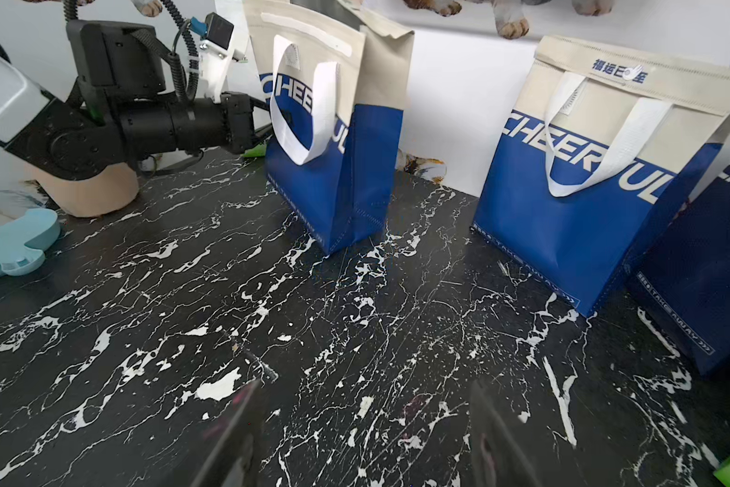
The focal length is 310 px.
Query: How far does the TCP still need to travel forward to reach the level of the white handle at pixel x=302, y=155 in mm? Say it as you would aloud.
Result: two hundred ninety-three millimetres
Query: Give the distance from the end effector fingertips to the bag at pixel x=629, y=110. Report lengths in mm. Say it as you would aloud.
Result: three hundred eighty-five millimetres
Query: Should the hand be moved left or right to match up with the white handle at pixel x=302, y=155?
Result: left
